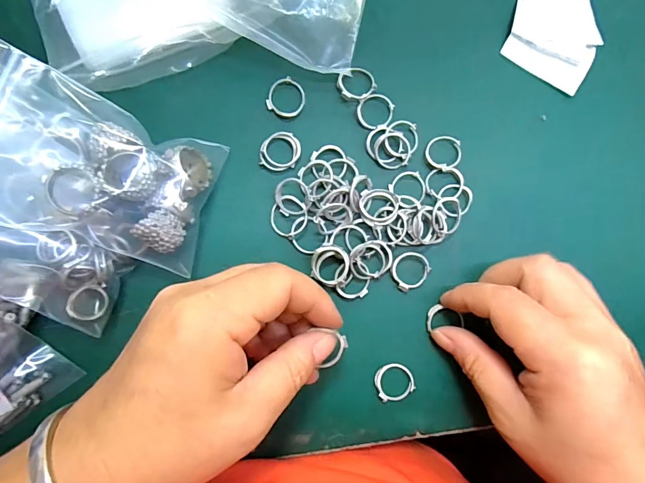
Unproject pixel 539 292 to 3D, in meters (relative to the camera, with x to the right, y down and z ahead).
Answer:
(0.105, 0.025, 0.194)

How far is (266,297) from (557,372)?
126mm

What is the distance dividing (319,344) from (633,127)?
23.7cm

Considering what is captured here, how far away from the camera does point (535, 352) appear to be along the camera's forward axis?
174 millimetres

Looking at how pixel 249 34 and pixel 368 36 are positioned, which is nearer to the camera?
pixel 249 34

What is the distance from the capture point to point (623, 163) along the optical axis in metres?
0.25

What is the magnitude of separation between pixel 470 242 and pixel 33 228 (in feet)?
0.76

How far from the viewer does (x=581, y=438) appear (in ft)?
0.54

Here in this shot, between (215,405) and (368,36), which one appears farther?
(368,36)

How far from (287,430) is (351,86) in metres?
0.20

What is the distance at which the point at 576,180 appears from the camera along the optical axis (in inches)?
9.81

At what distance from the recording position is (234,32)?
21.5 centimetres

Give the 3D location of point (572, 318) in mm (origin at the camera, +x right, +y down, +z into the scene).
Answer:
(113, 35, 181)

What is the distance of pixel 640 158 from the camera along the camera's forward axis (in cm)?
24.9

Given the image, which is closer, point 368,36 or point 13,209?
point 13,209

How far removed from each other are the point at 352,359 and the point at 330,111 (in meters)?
0.15

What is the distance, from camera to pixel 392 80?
243mm

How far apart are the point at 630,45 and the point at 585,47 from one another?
0.03 meters

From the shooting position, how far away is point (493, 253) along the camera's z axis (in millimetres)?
244

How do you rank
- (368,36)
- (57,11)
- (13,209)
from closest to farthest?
(13,209) < (57,11) < (368,36)

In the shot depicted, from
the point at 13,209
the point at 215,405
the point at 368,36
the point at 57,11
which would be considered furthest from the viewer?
the point at 368,36

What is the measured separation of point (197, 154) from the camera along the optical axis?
0.22 metres

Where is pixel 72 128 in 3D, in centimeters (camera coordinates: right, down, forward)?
(-12.7, -5.7, 20.2)
